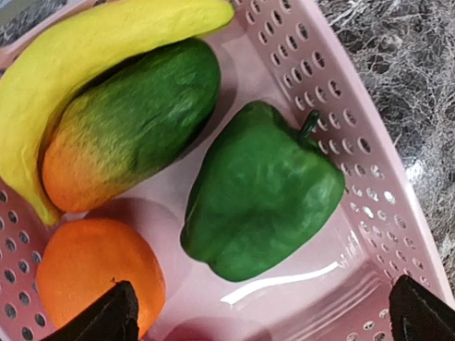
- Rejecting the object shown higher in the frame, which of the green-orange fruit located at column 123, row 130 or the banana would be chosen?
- The green-orange fruit.
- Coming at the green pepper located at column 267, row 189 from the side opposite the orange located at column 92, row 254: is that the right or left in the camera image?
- Right.
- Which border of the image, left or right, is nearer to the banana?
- Left.
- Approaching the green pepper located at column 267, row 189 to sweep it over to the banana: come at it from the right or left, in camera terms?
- Right.
